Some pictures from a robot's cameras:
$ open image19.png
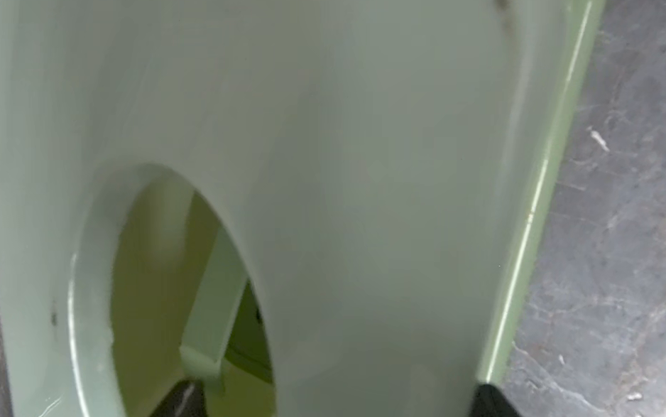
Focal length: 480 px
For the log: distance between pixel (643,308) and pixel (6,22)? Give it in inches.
7.0
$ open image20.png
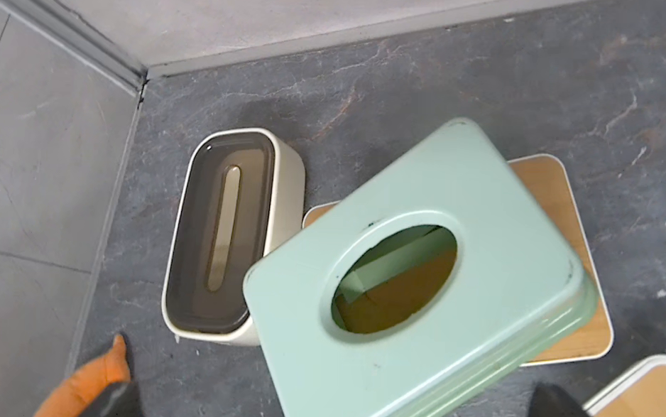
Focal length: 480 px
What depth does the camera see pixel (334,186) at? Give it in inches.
20.5
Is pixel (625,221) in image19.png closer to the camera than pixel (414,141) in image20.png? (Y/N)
Y
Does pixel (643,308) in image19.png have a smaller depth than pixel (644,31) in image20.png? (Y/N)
Y
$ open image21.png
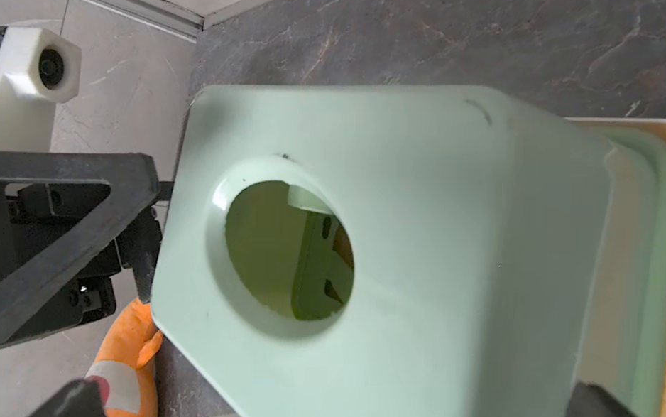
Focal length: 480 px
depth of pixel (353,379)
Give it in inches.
5.2
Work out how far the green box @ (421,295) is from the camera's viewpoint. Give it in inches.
4.6
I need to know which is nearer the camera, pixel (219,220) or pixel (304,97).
pixel (304,97)
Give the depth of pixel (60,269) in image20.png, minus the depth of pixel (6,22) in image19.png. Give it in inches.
22.6
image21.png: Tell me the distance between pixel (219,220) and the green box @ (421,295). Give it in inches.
4.2
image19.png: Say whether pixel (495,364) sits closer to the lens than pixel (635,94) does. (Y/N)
N
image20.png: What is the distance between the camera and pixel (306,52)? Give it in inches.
23.1
